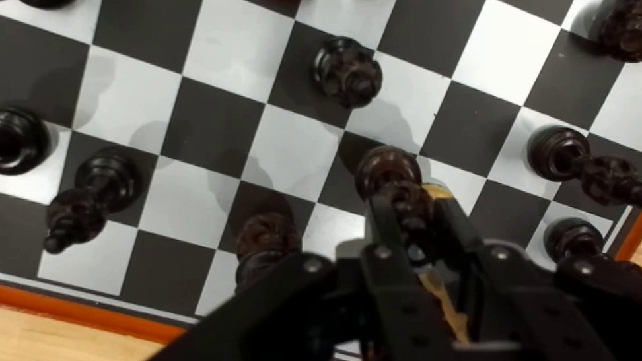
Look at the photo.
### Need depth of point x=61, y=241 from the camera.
Roughly 168 millimeters.

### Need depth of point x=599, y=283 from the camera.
Roughly 112 millimeters.

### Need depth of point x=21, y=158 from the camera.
Roughly 212 millimeters.

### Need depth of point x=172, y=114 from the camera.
Roughly 223 millimeters.

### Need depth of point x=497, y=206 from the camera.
Roughly 252 millimeters.

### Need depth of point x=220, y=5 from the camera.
Roughly 209 millimeters.

